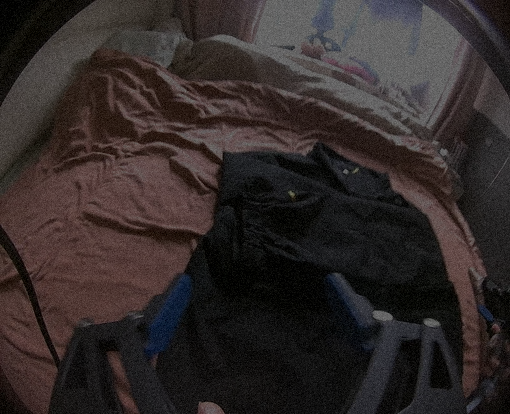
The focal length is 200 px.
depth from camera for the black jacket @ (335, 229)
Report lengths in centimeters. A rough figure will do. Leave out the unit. 30
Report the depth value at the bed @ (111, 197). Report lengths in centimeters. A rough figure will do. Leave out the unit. 28
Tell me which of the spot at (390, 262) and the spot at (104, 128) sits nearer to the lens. spot at (390, 262)
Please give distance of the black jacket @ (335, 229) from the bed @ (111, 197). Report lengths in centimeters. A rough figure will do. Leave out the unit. 39
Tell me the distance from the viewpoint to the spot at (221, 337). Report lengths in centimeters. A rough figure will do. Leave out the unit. 18
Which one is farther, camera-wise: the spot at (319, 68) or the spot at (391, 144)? spot at (319, 68)
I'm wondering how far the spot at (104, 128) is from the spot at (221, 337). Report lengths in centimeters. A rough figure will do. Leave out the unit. 55
